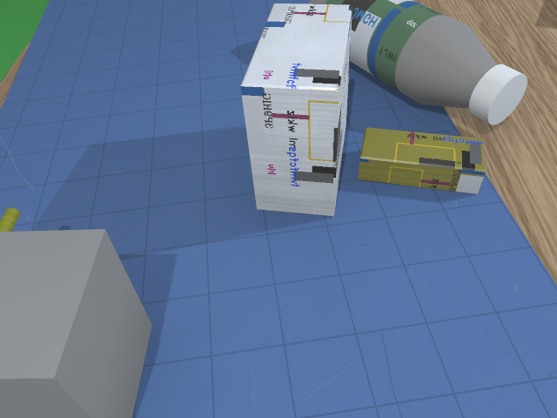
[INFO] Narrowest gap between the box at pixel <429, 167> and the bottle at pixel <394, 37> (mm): 14 mm
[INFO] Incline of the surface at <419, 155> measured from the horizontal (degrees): 0°
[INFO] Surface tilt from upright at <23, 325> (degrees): 90°
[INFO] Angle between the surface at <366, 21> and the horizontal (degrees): 50°
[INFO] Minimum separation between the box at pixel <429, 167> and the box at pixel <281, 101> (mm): 10 mm
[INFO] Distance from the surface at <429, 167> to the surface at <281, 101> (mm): 91 mm
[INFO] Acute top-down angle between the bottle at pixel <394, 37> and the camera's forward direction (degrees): 31°
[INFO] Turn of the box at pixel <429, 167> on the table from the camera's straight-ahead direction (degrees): 73°
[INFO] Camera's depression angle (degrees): 47°
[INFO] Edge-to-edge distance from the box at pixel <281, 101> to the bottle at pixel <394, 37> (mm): 35 mm
